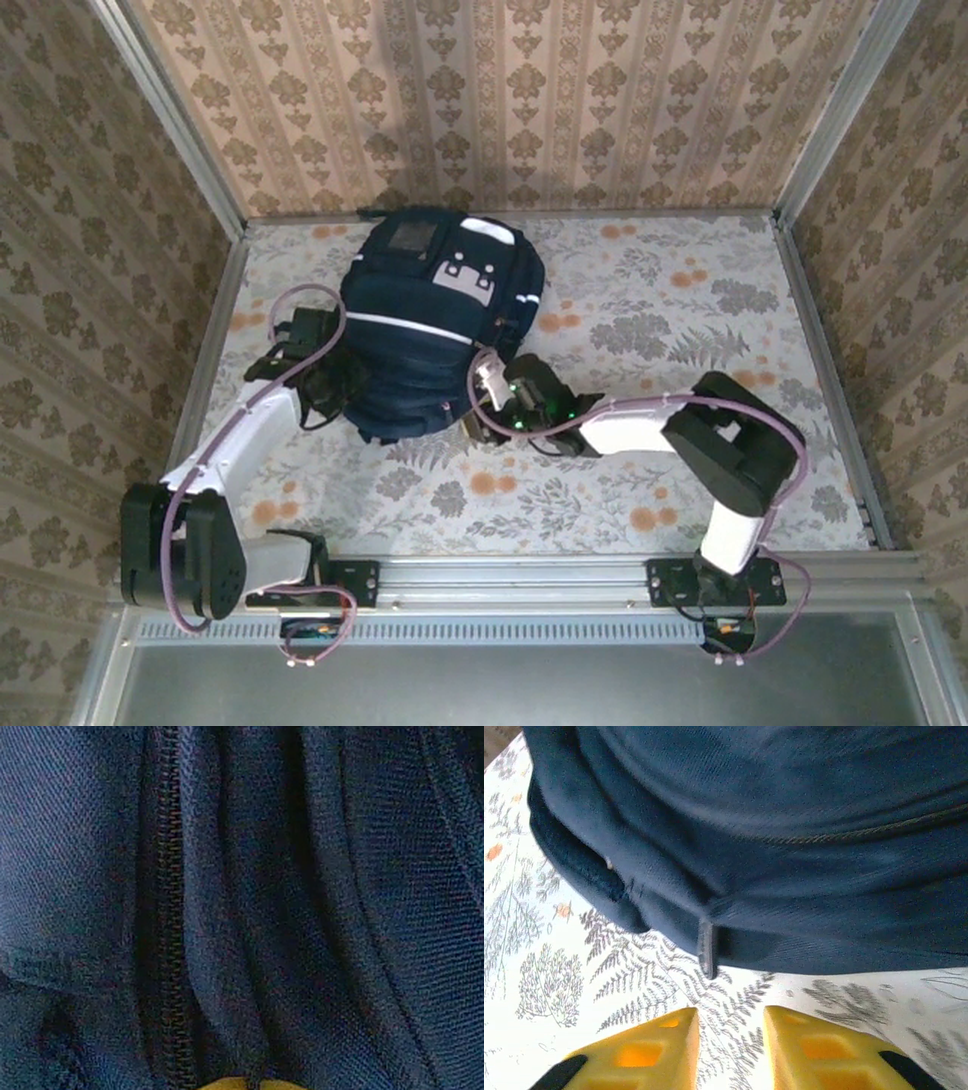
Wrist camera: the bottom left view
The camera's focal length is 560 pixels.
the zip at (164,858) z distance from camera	11.0 centimeters
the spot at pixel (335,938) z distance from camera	12.2 centimeters
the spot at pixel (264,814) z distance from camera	11.6 centimeters
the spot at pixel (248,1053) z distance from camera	10.8 centimeters
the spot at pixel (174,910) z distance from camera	11.0 centimeters
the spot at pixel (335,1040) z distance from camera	12.1 centimeters
